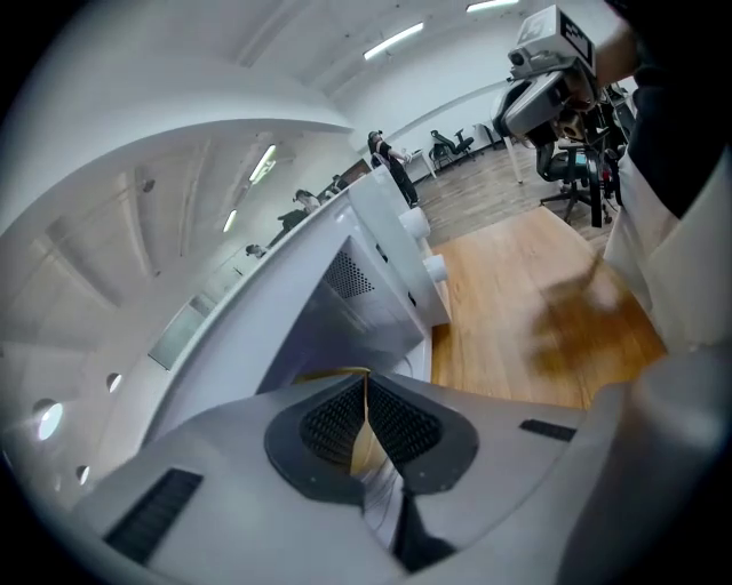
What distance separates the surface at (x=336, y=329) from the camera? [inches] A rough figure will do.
roughly 11 inches

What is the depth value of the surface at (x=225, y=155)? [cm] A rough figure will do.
roughly 227 centimetres

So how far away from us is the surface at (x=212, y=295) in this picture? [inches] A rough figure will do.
roughly 169 inches

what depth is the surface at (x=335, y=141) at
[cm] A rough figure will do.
roughly 341 centimetres

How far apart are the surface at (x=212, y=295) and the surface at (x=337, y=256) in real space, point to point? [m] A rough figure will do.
roughly 6.17 metres

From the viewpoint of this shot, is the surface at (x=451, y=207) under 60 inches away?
nope

